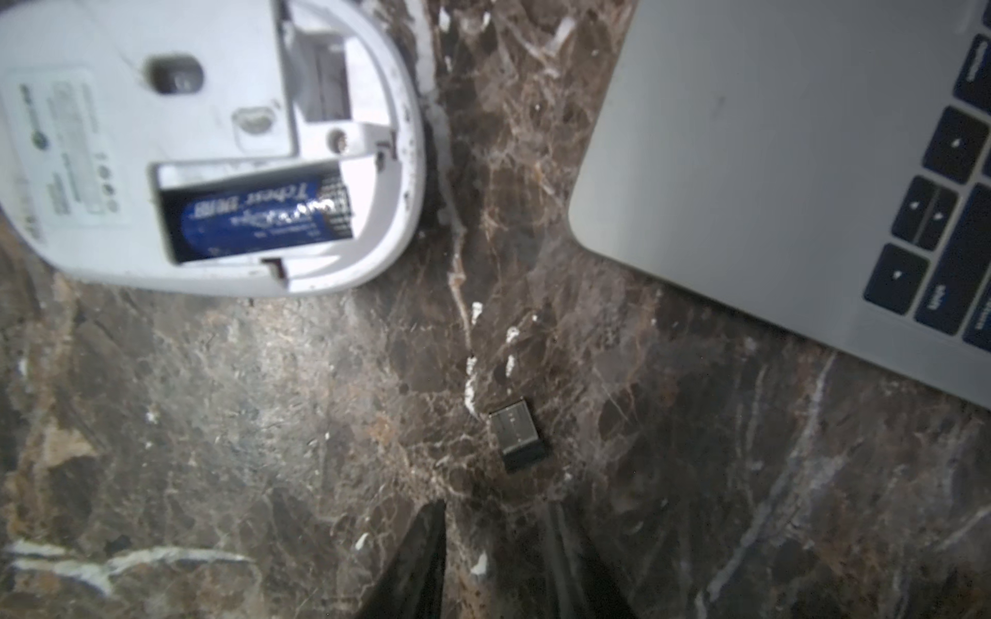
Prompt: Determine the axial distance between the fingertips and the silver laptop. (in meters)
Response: 0.045 metres

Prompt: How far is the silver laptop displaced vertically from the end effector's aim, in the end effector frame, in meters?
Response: up: 0.078 metres

